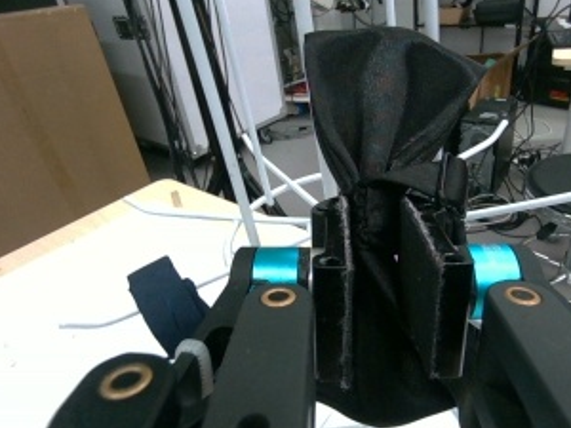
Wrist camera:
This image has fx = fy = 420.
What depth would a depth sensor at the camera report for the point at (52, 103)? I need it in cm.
181
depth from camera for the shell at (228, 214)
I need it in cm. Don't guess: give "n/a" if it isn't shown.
n/a
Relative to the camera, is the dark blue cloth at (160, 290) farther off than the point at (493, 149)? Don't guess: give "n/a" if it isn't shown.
Nope
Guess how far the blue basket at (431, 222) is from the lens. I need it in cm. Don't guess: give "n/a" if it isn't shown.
n/a
